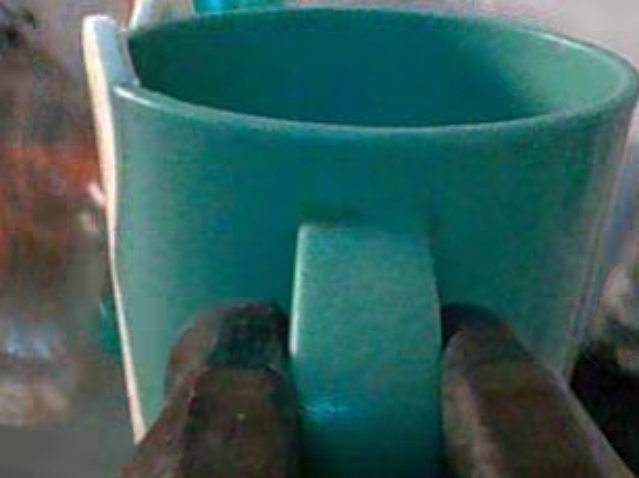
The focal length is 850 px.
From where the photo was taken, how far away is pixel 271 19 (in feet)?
0.562

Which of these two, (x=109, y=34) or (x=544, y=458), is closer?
(x=544, y=458)

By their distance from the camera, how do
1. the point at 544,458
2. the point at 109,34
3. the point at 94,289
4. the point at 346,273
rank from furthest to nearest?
the point at 94,289, the point at 109,34, the point at 346,273, the point at 544,458

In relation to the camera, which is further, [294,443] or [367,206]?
[367,206]

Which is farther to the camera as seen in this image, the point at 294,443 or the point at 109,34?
the point at 109,34

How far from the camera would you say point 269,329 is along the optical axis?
0.087m

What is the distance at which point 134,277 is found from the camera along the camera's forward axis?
0.117 metres

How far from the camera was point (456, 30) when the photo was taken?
0.169 metres

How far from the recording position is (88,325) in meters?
0.362

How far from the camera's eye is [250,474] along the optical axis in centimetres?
6.2

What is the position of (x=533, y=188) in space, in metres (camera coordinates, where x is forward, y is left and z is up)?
(0.103, -0.026, 0.006)

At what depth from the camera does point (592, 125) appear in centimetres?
10.7

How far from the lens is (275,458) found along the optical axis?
0.064 m

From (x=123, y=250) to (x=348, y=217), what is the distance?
38 millimetres

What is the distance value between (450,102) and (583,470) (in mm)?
119

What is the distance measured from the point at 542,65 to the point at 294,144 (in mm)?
80

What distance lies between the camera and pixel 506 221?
0.335 ft

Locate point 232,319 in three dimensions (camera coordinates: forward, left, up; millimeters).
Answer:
(90, 9, -9)

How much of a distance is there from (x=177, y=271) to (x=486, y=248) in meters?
0.039

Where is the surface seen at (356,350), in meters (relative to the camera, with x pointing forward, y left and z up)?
(0.079, -0.003, -0.010)

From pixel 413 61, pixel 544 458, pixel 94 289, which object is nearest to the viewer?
pixel 544 458

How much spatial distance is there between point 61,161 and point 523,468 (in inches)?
11.94
